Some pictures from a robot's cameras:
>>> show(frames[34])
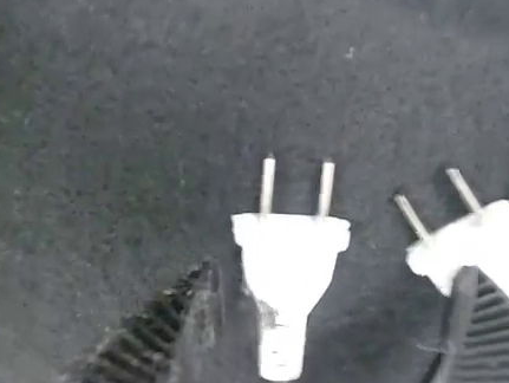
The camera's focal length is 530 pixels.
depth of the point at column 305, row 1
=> 9.4cm
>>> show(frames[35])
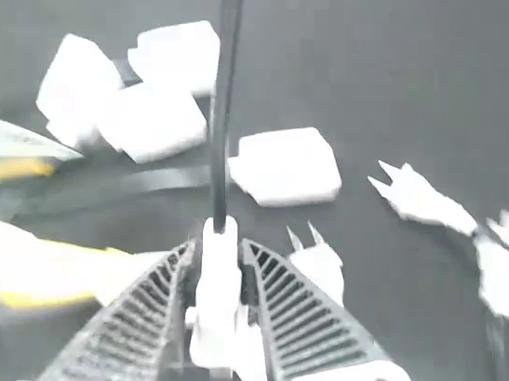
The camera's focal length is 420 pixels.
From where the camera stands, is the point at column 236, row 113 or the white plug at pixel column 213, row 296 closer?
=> The white plug at pixel column 213, row 296
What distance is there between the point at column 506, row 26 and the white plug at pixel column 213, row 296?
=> 33.1cm
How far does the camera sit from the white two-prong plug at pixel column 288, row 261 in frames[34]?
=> 11.6cm
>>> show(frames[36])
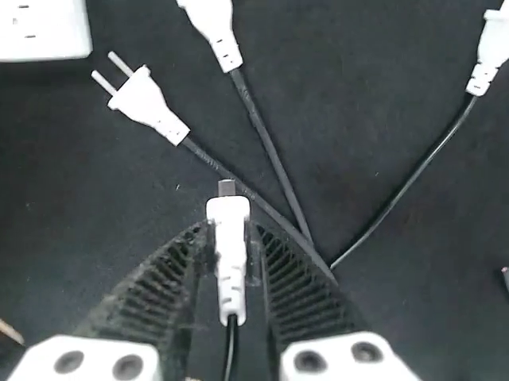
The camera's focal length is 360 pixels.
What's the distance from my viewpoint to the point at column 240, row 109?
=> 19.2cm
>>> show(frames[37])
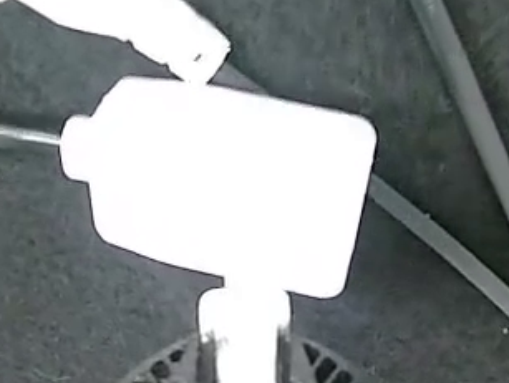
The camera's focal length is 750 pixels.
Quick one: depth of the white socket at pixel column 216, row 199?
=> 13.2cm
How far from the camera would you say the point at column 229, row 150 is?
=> 13.1cm
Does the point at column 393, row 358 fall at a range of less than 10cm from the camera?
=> No
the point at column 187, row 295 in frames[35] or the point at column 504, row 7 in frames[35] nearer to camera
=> The point at column 187, row 295 in frames[35]
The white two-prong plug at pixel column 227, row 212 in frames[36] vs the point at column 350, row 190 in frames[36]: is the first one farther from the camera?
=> No
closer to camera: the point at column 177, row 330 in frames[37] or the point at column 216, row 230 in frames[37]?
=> The point at column 216, row 230 in frames[37]
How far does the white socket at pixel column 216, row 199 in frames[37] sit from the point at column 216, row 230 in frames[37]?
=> 0.6cm
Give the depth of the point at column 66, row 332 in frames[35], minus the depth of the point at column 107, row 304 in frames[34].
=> 8.9cm
